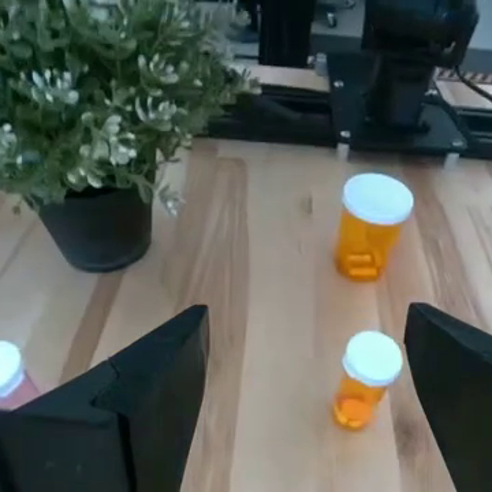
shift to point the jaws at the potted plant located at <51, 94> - left: 104 millimetres / up: 51 millimetres
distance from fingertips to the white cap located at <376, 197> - 196 millimetres
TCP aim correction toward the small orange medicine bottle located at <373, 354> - right: 38 millimetres / down: 64 millimetres
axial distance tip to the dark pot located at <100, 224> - 167 millimetres
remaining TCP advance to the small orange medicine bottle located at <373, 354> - 82 millimetres
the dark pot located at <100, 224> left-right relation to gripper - left
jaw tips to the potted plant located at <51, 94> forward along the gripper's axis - 102 millimetres
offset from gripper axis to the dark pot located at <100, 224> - left: 117 millimetres / down: 27 millimetres
